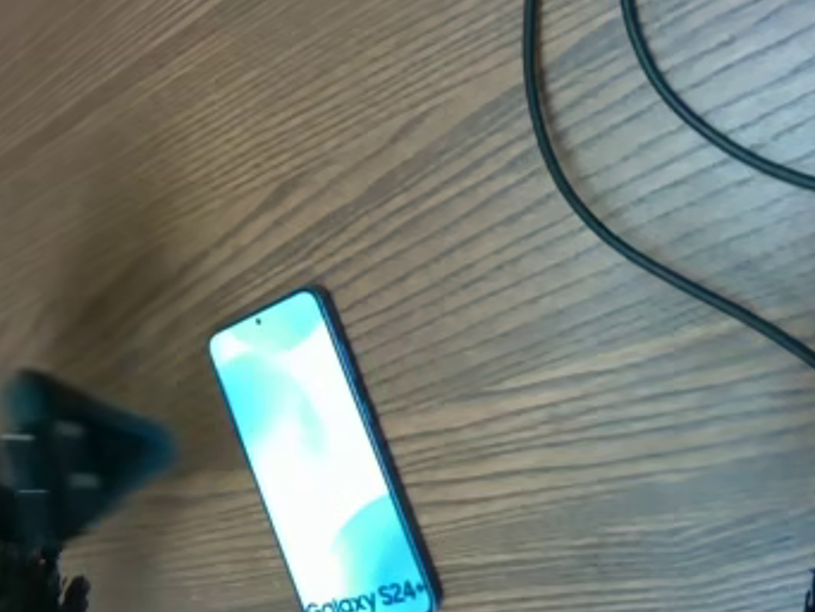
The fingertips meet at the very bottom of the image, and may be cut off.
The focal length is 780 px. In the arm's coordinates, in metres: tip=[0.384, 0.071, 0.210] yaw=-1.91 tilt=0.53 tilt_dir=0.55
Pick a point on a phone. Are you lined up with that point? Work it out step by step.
Phone: at (345, 534)
Spot straight below the gripper: (684, 343)
Error right in the image ≈ -0.148 m
Error up in the image ≈ -0.099 m
Image right, in the arm's axes = (cos(yaw), sin(yaw)) = (cos(-1.91), sin(-1.91)) = (-0.333, -0.943)
Image up, in the arm's axes = (-sin(yaw), cos(yaw)) = (0.943, -0.333)
Move = error right · image right + error up · image up = -0.148 · (-0.333, -0.943) + (-0.099) · (0.943, -0.333) = (-0.044, 0.173) m
New position = tip + move = (0.384, 0.071) + (-0.044, 0.173) = (0.340, 0.244) m
Distance to move = √((-0.044)² + 0.173²) = 0.179 m
Lined up (within 0.02 m)? 0.179 ≥ 0.02, so no
